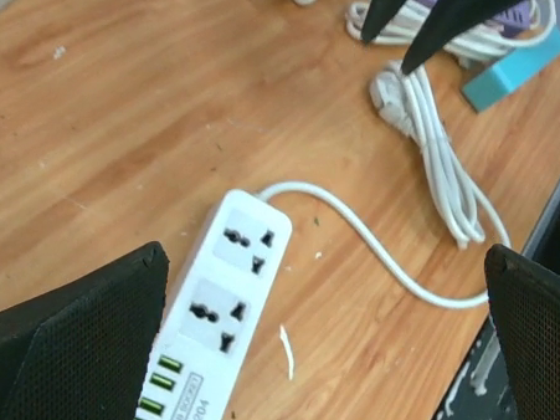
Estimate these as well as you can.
the spot at 358,52 z-depth - 47.8 centimetres
depth to the spot at 90,262 - 31.8 centimetres
distance from camera to the spot at 429,160 - 43.1 centimetres
deeper object, the spot at 35,269 vs the spot at 365,165 - the spot at 365,165
camera depth of the spot at 227,271 - 31.8 centimetres
the spot at 282,392 depth - 33.8 centimetres
